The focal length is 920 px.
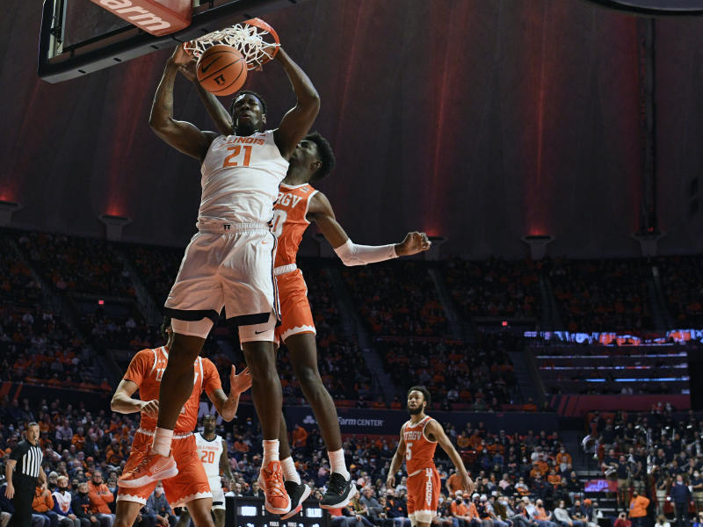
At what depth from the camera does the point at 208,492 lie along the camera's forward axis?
26.6 feet

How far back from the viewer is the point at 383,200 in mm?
37270

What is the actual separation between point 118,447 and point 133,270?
15.6 meters

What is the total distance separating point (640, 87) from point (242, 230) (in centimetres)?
3008

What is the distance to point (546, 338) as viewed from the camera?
36.6 metres

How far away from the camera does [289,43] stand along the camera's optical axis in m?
30.2

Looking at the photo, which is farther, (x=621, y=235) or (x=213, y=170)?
(x=621, y=235)

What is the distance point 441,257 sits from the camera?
39.5 meters

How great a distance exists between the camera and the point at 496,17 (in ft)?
101

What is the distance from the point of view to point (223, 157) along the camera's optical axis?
19.6 ft

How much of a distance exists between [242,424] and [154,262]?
1104cm

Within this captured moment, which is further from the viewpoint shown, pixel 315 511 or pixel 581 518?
pixel 581 518

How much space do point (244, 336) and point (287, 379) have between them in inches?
995

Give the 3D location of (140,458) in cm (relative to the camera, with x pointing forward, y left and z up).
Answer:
(778, 179, -165)

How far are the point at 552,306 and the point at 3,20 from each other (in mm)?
23083

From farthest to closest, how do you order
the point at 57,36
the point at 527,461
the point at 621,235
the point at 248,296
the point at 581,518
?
the point at 621,235 → the point at 527,461 → the point at 581,518 → the point at 57,36 → the point at 248,296

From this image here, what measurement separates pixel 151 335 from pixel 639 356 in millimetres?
18056

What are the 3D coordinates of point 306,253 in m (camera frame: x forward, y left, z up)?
(38.66, 1.90, 0.42)

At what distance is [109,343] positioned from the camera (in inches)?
1204

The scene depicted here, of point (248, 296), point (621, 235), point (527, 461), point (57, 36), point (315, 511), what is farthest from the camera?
point (621, 235)

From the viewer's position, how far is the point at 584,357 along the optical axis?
35.4 m

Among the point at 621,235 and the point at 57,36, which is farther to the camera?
the point at 621,235

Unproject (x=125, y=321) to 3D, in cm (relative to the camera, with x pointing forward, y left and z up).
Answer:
(3222, 794, -205)
